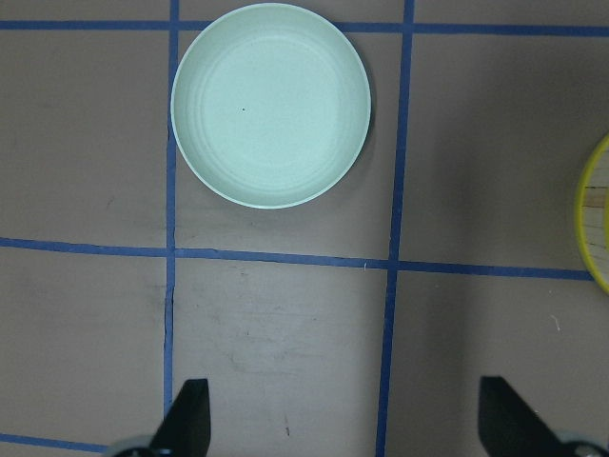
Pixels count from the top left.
In this picture, how far from the camera is the spot at (176, 221)?
(A) 218 mm
(B) 478 mm
(C) 100 mm
B
Find the distance between the spot at (247, 333) and the camera.
(A) 482 mm
(B) 230 mm
(C) 1009 mm
A
From where this photo was taken, how far away is the spot at (308, 17)?
(A) 423 mm
(B) 697 mm
(C) 1148 mm
(D) 256 mm
A
